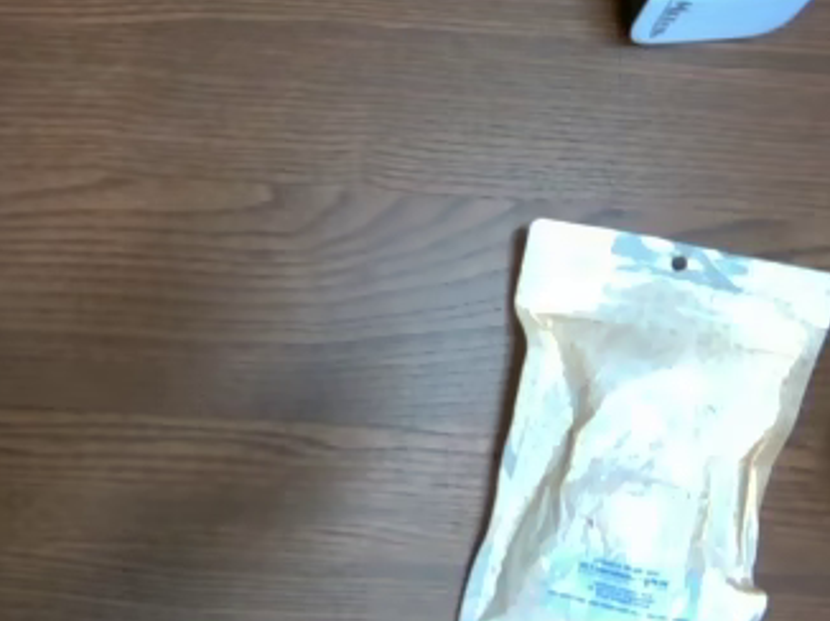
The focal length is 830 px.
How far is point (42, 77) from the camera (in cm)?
42.9
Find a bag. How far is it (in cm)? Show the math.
Location: (675, 329)
Edge pixels: (511, 440), (764, 485)
Size in the image = sqrt((764 - 511)**2 + (485 - 440)**2) = 257 px
Physical size ~ 13.2 cm
Depth = focal length * physical size / size in the image = 830 * 13.2 / 257 = 42.6 cm
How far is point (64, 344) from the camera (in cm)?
42.4
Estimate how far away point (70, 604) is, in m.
0.42
